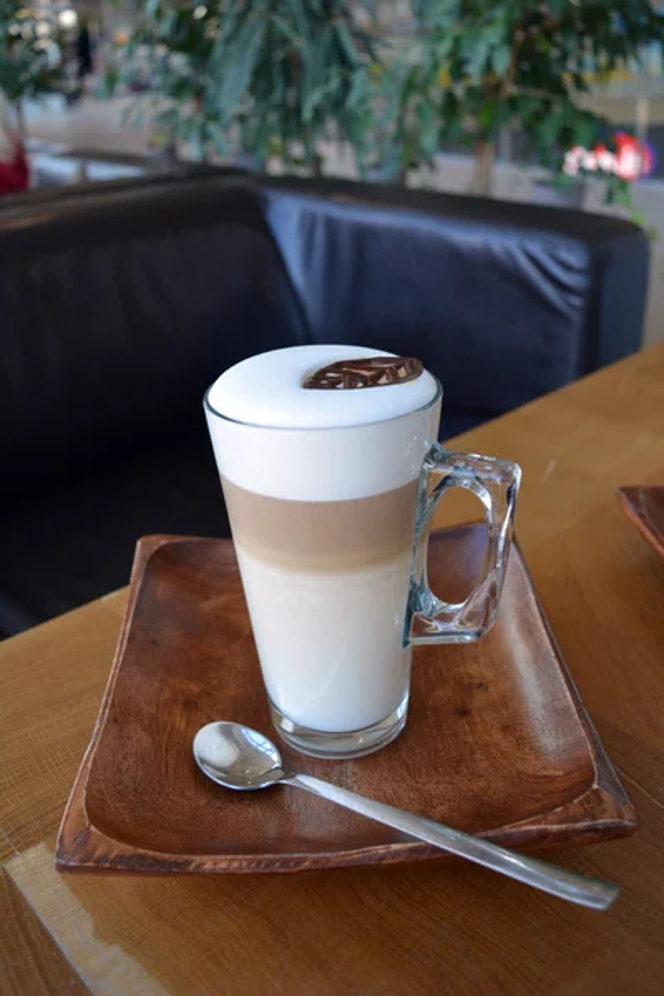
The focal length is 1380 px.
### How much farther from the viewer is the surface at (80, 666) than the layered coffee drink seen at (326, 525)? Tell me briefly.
Looks like 97 mm.

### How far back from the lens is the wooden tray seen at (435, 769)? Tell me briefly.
It's about 475 mm away.

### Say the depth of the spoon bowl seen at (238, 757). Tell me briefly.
476 mm, roughly.

